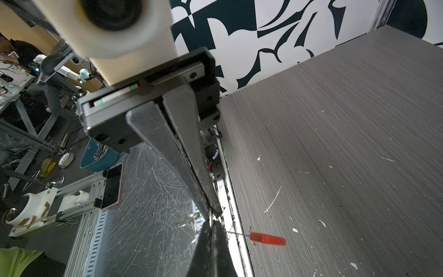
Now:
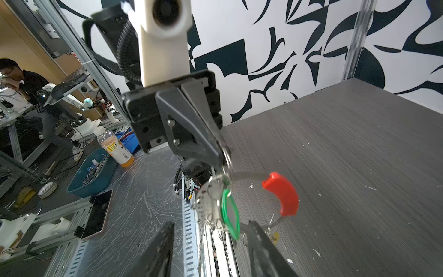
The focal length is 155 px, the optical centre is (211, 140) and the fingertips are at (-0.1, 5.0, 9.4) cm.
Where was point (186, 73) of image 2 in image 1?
[173, 58]
